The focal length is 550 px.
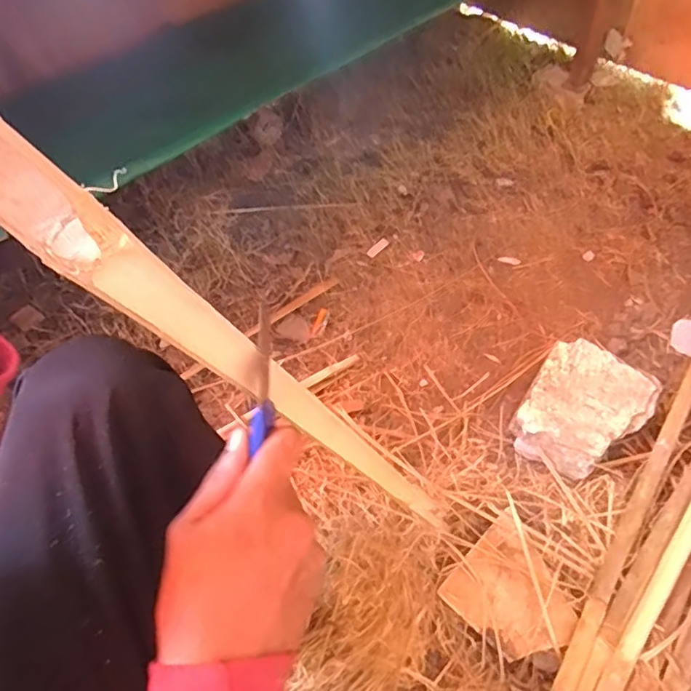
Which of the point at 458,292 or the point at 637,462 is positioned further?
the point at 458,292

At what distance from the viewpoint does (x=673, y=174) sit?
123.4 centimetres

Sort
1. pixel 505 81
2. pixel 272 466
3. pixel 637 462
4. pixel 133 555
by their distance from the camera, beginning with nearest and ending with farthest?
pixel 272 466 < pixel 133 555 < pixel 637 462 < pixel 505 81

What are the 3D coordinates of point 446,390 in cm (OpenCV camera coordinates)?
(17.3, 7.6, 93.5)

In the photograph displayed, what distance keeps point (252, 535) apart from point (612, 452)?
0.724m

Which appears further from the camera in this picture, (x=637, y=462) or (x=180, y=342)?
(x=637, y=462)

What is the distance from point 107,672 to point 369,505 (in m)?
0.479

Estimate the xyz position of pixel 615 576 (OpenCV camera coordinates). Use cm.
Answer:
(33.7, 28.8, 68.4)

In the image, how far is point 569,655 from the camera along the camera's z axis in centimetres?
64.1

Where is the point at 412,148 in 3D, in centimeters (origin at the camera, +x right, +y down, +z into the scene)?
(15.9, -46.9, 130.7)

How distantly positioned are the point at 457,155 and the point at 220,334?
3.761 feet

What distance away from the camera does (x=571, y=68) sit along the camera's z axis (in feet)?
4.606

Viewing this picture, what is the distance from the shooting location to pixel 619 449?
831 millimetres

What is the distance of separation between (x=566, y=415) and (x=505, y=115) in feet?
2.886

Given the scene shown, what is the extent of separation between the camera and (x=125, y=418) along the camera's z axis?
0.350 meters

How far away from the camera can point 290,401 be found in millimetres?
333

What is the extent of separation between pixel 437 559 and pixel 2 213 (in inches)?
27.12

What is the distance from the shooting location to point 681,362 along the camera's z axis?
930 millimetres

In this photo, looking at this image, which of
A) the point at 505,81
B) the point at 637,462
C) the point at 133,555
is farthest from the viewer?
the point at 505,81

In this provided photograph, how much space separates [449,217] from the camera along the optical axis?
1.190 metres

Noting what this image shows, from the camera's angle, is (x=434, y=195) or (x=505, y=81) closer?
(x=434, y=195)

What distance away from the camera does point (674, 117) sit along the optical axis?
4.569 feet

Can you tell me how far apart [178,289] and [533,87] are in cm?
144.7
